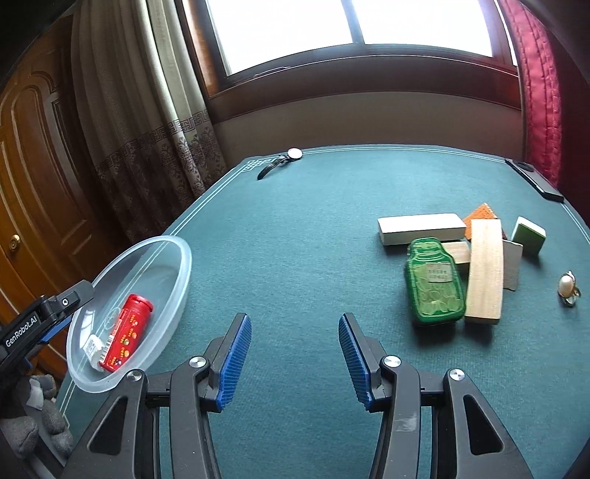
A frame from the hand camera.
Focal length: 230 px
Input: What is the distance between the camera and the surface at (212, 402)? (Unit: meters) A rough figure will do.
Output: 0.06 m
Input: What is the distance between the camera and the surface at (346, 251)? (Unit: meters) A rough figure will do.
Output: 0.22 m
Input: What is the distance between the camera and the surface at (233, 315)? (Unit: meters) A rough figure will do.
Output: 0.20 m
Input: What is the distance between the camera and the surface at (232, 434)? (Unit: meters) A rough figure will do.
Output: 0.12 m
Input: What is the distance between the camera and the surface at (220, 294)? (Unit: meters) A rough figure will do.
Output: 0.22 m
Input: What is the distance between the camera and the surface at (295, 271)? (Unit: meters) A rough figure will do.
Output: 0.22 m
